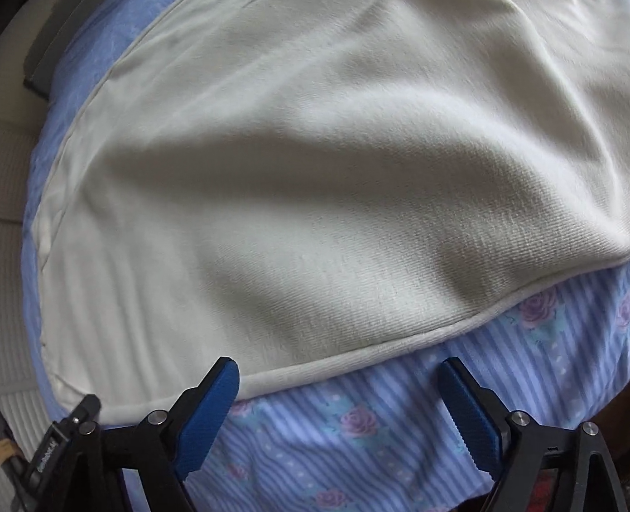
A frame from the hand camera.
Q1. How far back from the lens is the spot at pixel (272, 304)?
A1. 12 cm.

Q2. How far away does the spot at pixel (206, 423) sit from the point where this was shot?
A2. 8 cm.

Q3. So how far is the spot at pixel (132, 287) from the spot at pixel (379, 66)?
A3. 19 cm.

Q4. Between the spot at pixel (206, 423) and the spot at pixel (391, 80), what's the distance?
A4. 15 cm.

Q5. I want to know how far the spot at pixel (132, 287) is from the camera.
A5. 16 cm.

